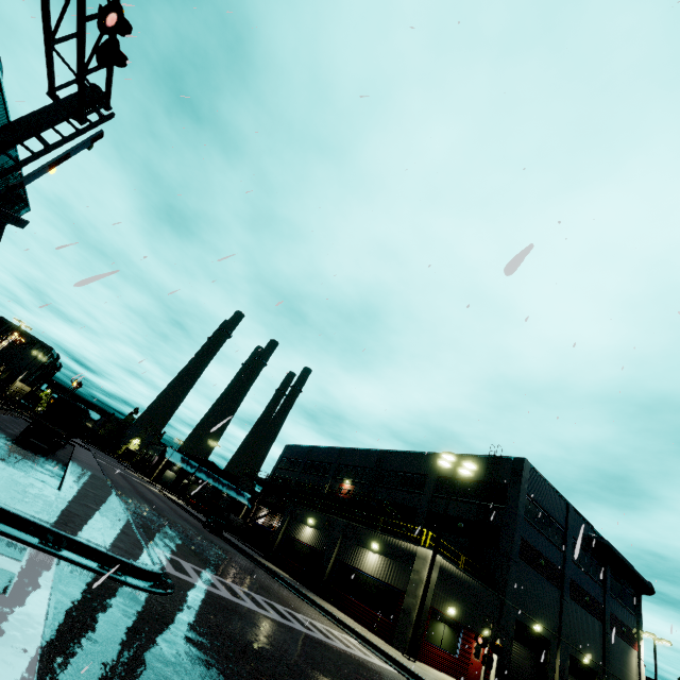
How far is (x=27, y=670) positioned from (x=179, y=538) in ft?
52.6

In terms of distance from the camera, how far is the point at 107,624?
193 inches

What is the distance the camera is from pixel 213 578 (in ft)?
39.0

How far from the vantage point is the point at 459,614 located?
1992cm

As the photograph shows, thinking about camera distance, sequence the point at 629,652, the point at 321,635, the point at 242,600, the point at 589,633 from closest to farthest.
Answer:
the point at 242,600
the point at 321,635
the point at 589,633
the point at 629,652

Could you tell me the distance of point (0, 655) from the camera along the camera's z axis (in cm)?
326

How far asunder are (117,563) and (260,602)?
725 centimetres

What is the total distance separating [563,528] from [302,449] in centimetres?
3565

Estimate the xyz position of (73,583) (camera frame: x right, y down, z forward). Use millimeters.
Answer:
(-4385, 4017, 5602)

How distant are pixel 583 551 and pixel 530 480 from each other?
1053cm

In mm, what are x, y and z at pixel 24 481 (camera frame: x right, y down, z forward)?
(-8679, 3908, 9367)

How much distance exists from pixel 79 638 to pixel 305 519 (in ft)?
92.2

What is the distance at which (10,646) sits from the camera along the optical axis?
3.44 m

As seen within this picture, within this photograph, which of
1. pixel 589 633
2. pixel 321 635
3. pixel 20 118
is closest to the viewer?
pixel 20 118

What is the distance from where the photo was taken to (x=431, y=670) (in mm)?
16578

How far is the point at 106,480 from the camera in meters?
22.2

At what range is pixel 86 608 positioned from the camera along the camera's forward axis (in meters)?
5.04

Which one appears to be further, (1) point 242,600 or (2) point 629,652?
(2) point 629,652

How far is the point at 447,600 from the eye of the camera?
19609 mm

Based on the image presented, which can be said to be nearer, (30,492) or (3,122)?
(30,492)

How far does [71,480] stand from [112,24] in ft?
51.3

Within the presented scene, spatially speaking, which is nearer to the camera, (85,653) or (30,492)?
(85,653)

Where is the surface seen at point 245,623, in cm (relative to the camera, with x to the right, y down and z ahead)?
(-241, 726, 872)
